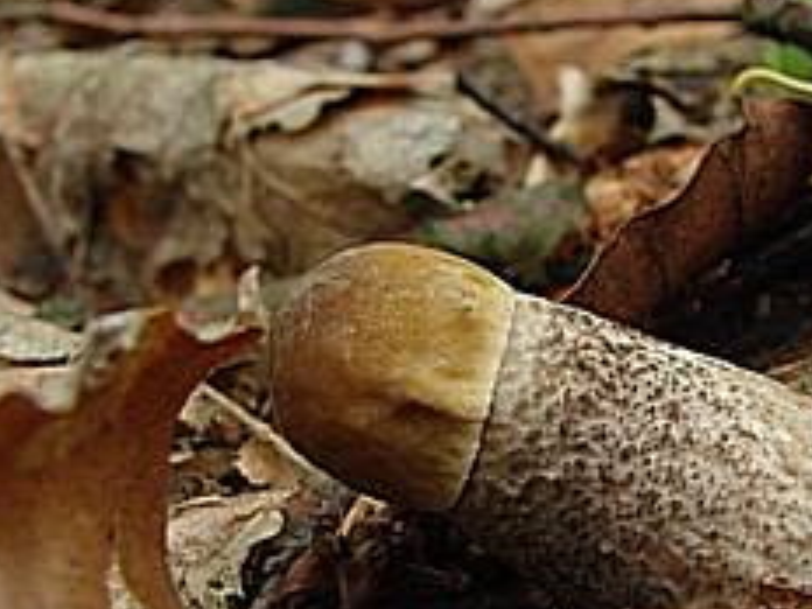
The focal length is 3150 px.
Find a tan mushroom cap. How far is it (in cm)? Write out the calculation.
Location: (390, 369)
Opposite edges: (379, 495), (404, 246)
Size in the image = sqrt((404 - 379)^2 + (495 - 246)^2) = 250 px
Actual size ≈ 2.5 cm
Distance = focal length * actual size / size in the image = 3150 * 2.5 / 250 = 31.5 cm
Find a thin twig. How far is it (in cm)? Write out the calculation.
Location: (372, 22)
Opposite edges: (36, 15), (736, 15)
Size in the image = 736 - 36 = 700 px
Actual size ≈ 10.7 cm
Distance = focal length * actual size / size in the image = 3150 * 10.7 / 700 = 48.1 cm
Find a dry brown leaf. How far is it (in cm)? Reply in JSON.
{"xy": [225, 162], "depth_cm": 45.2}
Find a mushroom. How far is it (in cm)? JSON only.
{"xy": [579, 442], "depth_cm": 31.8}
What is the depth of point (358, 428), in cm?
31.3
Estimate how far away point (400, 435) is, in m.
0.313
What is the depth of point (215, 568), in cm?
34.5
